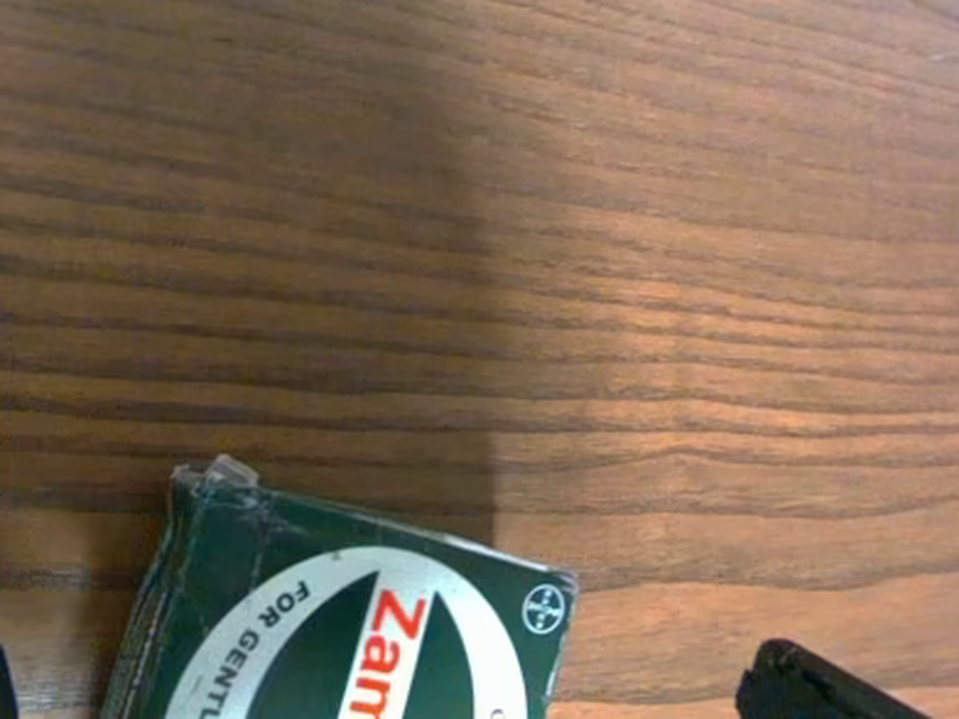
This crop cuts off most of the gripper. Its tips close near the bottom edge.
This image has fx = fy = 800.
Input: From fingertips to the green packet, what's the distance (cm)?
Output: 0.6 centimetres
